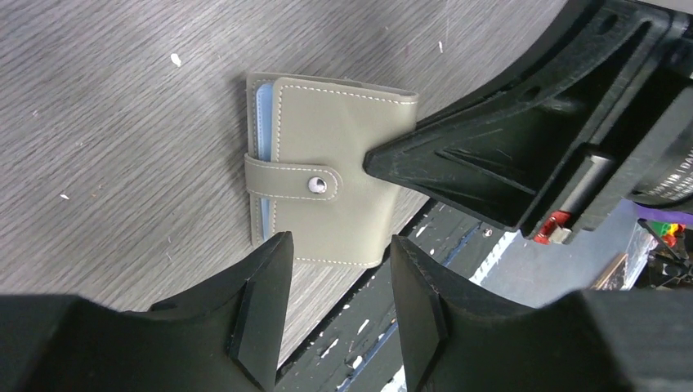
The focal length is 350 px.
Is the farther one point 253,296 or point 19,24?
point 19,24

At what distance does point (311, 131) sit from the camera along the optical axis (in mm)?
171

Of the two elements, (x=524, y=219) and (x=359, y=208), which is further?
(x=359, y=208)

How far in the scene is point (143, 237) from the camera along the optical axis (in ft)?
0.59

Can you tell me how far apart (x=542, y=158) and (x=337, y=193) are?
0.10 metres

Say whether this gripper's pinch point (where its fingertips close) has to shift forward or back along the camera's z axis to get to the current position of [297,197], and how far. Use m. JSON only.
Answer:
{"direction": "forward", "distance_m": 0.037}

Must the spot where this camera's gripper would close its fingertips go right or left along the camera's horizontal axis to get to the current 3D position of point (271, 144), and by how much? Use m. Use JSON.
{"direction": "left", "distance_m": 0.034}

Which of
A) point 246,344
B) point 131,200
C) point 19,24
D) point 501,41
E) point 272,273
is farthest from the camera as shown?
point 501,41

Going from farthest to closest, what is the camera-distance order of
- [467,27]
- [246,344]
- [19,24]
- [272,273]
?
[467,27] → [19,24] → [272,273] → [246,344]

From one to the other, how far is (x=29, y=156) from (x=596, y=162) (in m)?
0.23

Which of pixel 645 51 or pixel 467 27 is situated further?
pixel 467 27

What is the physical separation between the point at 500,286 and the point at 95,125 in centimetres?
40.0

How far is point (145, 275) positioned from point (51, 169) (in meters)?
0.07

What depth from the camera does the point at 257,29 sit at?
0.19 m

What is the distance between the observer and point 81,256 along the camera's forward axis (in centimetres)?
16.6

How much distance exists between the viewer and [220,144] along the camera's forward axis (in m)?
0.19

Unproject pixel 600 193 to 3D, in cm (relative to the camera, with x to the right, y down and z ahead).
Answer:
(10.3, -0.2, 14.2)

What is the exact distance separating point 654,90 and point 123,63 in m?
0.22

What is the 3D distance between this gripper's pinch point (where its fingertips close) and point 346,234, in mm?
49

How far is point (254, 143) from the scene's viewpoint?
183 millimetres

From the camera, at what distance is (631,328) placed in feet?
0.10

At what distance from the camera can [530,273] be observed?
436mm

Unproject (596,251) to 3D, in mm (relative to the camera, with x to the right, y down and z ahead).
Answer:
(394, 85, 550)

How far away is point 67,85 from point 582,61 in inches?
8.11

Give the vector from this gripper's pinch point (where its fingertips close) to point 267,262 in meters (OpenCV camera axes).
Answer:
(-0.021, 0.001, -0.043)

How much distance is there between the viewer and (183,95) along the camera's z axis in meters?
0.17

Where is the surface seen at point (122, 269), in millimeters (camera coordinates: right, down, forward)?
(-114, 37, 177)
